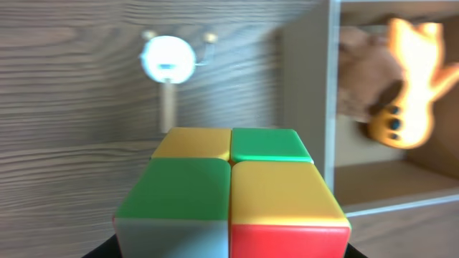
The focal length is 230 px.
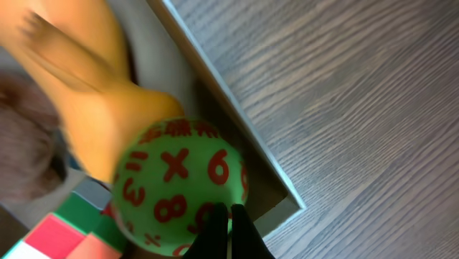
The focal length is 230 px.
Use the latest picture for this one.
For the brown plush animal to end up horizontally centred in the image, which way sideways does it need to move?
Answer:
right
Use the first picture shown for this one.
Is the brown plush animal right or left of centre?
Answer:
right
